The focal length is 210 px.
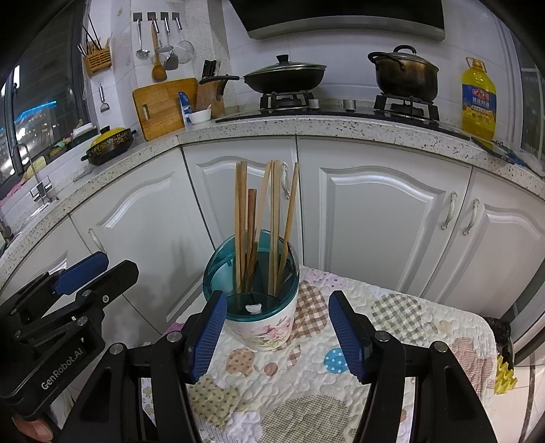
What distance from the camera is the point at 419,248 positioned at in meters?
0.487

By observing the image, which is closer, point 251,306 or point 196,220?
point 251,306

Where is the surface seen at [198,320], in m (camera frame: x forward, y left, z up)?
(0.093, 0.037, -0.038)

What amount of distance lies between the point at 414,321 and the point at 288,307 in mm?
234

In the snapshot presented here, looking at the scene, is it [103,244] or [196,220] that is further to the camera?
[196,220]

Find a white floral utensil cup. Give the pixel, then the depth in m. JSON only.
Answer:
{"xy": [264, 324], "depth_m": 0.220}

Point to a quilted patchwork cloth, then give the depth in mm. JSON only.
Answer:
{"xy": [307, 368], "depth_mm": 259}

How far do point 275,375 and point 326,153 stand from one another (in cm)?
47.1

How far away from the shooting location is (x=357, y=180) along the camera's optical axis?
1.545 feet

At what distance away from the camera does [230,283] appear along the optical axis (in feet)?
0.968

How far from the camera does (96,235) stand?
1.513 ft

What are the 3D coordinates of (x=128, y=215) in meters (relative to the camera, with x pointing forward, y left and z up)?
(0.556, 0.472, 0.086)

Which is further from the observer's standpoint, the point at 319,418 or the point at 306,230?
the point at 306,230

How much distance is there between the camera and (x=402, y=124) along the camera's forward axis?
13.34 inches

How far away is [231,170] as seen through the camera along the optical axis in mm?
639

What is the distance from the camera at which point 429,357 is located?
60 millimetres

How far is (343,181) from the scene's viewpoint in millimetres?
494

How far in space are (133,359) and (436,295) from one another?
785 mm

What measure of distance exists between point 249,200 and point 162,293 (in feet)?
2.275
